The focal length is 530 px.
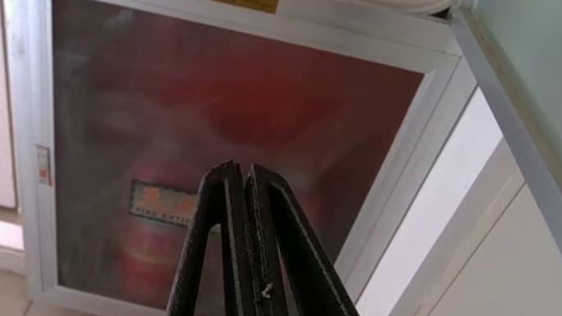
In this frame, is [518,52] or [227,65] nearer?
[518,52]

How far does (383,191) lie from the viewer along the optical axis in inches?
36.68

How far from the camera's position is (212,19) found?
2.545 feet

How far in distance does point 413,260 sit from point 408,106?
0.247 metres

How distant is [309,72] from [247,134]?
149mm

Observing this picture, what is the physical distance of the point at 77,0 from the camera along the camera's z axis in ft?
2.509

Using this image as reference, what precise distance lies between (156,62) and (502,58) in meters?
0.472

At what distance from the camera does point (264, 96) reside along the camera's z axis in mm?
846

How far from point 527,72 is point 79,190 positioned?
2.470ft

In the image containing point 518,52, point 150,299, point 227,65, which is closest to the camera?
point 518,52

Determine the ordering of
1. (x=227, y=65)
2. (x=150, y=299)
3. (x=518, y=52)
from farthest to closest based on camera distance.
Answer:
(x=150, y=299), (x=227, y=65), (x=518, y=52)

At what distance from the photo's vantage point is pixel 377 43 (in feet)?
2.583

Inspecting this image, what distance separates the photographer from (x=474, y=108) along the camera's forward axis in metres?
0.810

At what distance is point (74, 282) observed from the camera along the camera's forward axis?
1.128 m

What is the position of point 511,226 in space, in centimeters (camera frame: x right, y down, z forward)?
(27.3, 8.4, 68.5)

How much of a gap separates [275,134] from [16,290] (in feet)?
3.046

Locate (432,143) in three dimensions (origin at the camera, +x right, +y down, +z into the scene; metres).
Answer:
(0.229, -0.020, 0.874)

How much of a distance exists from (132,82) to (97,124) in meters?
0.109

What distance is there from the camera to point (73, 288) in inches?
44.83

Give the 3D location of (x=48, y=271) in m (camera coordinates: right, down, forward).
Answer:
(-0.513, 0.250, 1.106)

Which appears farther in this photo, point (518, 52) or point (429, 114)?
point (429, 114)

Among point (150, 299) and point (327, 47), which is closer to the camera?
point (327, 47)

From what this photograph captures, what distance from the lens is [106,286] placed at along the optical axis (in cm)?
113.1
